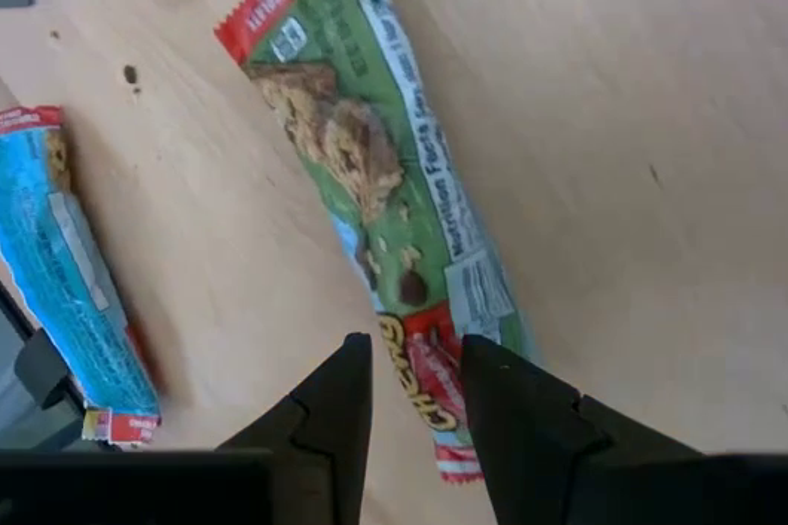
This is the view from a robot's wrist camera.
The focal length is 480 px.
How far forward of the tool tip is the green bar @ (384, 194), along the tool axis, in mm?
9 mm
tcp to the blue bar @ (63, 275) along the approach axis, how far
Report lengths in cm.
6.9 cm
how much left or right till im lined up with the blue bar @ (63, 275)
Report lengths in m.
Left by 0.124 m
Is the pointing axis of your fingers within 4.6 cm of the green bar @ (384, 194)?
Yep
